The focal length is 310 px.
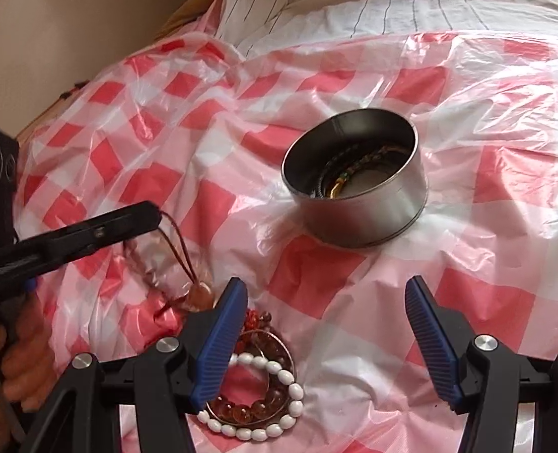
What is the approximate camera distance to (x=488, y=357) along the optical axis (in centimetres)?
6.2

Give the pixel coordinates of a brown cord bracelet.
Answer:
[184,268]

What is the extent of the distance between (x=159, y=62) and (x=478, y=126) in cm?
56.1

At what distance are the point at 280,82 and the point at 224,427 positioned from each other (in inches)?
14.93

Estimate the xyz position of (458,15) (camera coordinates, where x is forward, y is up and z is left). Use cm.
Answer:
(35.1, 34.2, -27.6)

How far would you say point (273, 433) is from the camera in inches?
5.77

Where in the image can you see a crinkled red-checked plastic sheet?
(552, 222)

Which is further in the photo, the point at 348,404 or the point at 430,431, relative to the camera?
the point at 348,404

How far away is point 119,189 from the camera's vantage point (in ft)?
1.333

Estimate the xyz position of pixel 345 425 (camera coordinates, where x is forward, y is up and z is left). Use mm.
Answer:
(135, -105, -30)

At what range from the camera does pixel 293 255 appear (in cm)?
21.2

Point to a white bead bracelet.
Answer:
(295,391)

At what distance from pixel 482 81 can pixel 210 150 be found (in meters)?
0.274

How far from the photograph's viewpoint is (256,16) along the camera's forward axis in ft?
2.061

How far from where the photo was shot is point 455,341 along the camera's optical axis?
0.242ft

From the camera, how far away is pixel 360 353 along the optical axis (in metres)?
0.155

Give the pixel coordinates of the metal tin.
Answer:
(355, 192)

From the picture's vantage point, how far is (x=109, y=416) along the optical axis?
0.064 meters

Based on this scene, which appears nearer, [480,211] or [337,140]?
[480,211]

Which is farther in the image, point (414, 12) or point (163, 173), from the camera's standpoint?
point (414, 12)

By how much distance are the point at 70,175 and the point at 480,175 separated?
458mm
